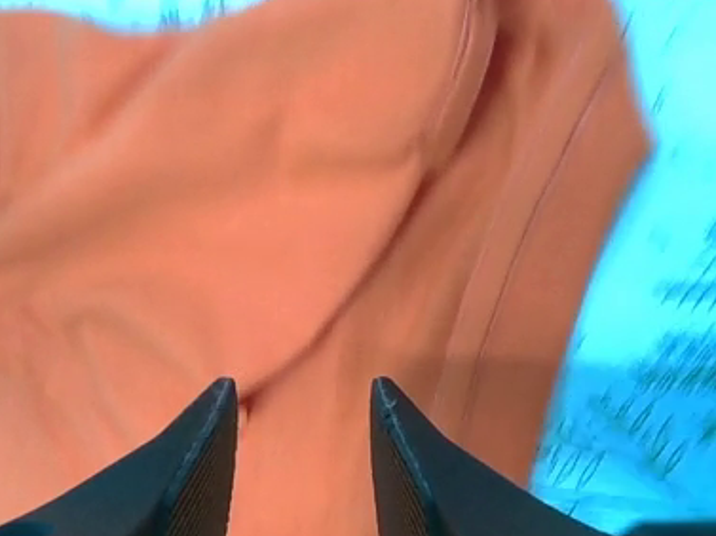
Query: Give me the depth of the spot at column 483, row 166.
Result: About 18.4 cm.
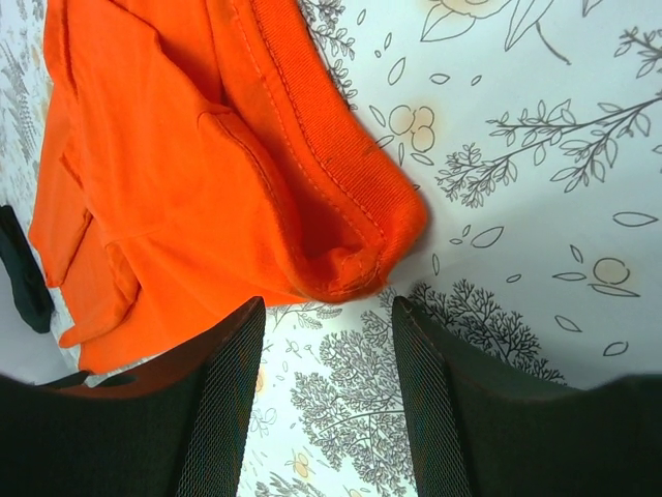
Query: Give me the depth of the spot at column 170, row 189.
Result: About 22.7 cm.
